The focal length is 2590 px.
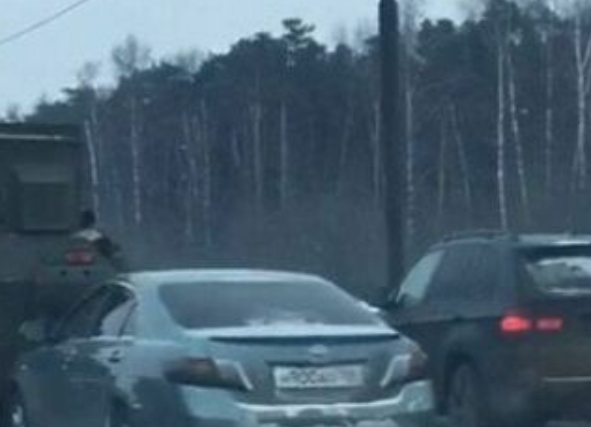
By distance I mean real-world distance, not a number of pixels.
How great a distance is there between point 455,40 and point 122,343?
200ft

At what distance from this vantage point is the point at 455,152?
2858 inches

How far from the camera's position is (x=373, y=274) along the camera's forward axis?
4766cm

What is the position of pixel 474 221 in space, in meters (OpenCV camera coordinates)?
(4.34, 0.21, 63.08)

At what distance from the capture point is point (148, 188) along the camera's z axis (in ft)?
245

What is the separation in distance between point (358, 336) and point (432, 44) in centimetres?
6195

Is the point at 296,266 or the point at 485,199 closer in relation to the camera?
the point at 296,266

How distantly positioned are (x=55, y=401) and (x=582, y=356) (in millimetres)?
4229

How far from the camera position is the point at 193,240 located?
6448cm

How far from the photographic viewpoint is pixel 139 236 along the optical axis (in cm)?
6516

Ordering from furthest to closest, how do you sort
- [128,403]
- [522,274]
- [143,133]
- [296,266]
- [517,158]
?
[143,133] > [517,158] > [296,266] > [522,274] > [128,403]

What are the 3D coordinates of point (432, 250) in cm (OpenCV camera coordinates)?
(113, 30, 2135)

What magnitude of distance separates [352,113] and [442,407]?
188 feet

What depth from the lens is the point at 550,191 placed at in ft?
198

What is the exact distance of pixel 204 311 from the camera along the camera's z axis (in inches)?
595

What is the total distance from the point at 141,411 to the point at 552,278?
511cm

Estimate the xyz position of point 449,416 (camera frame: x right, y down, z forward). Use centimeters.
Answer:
(120, 158, 2013)

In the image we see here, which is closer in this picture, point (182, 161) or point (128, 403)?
point (128, 403)

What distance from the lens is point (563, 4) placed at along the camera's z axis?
76608mm

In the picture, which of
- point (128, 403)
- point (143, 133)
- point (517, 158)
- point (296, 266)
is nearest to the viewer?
point (128, 403)

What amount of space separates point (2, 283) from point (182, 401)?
5751mm

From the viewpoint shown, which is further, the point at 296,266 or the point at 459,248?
the point at 296,266

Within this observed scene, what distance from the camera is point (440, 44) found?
250ft
